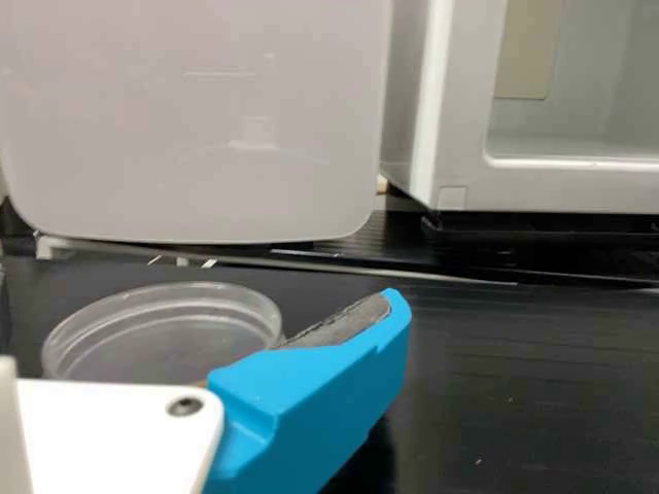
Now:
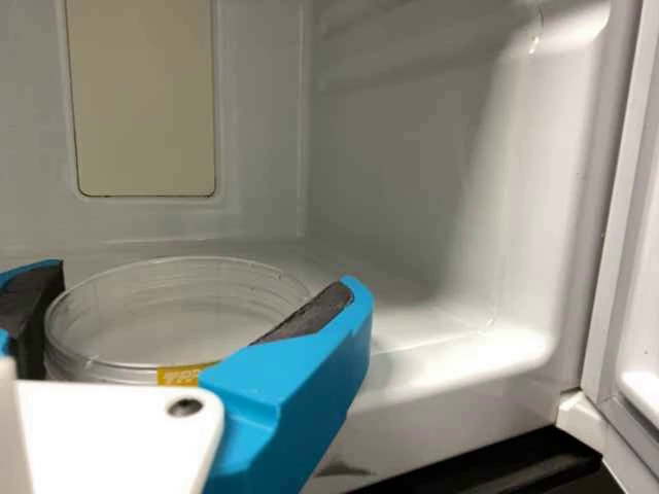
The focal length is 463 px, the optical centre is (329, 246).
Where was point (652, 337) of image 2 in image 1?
out of view
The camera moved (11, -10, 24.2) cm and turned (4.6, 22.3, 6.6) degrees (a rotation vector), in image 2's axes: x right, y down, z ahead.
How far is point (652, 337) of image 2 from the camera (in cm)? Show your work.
Match in image 1: out of view, so can't triangulate
Depth by eye ≈ 17.2 cm
